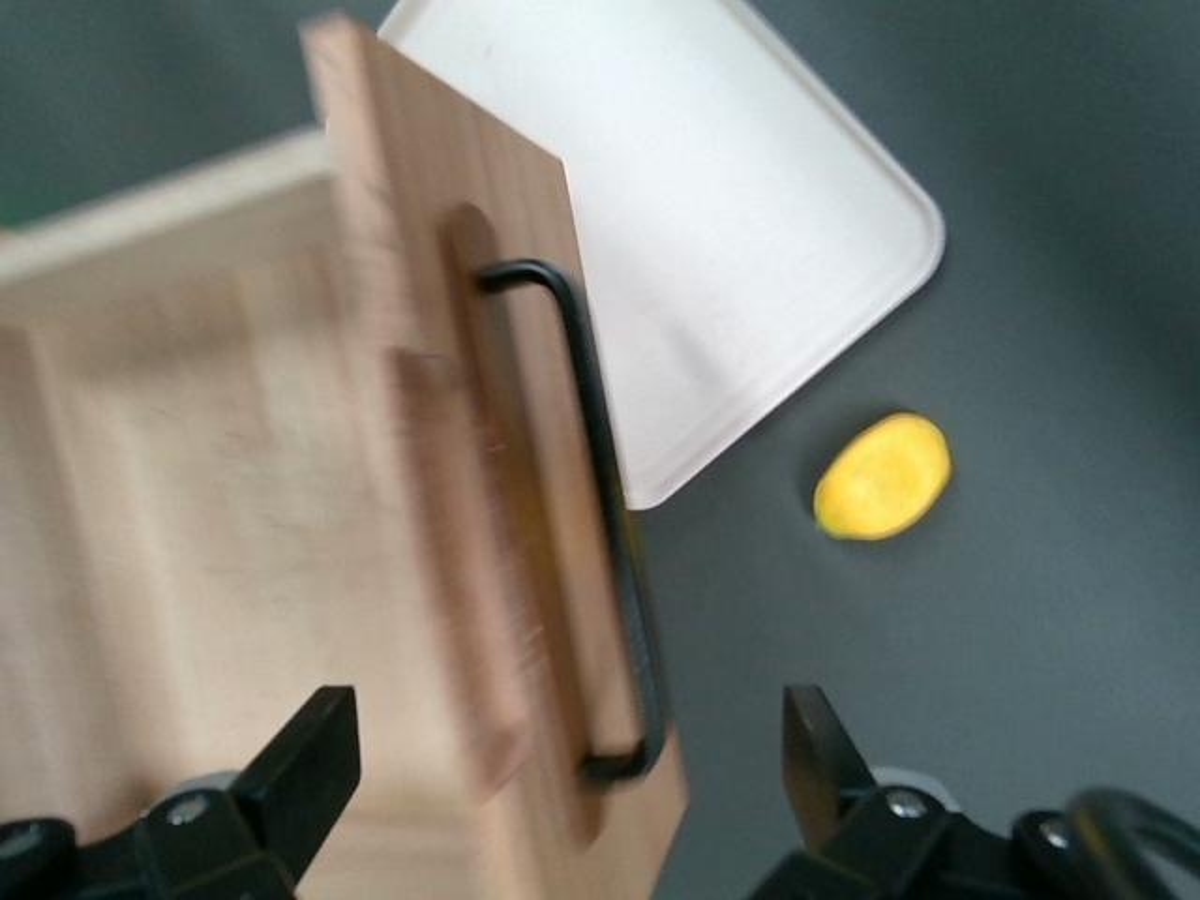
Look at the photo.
Q: Of the handle at pixel (x=627, y=542) and the yellow fruit at pixel (x=889, y=473), is the yellow fruit at pixel (x=889, y=473) the one that isn't nearer the camera? Answer in JSON.
A: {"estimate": "yes"}
Q: With pixel columns counted from the left edge, is the centre column minus the yellow fruit at pixel (x=889, y=473)'s column positive or negative? Answer in JSON.
A: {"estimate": "negative"}
Q: Flicking between left and right images of a stereo camera here, which would appear to jump less: the handle at pixel (x=627, y=542) or the yellow fruit at pixel (x=889, y=473)? Answer in JSON.
A: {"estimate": "the yellow fruit"}
Q: When adding a border on one side to centre the yellow fruit at pixel (x=889, y=473), which side gets the border, right or left? Answer in JSON.
A: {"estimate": "right"}
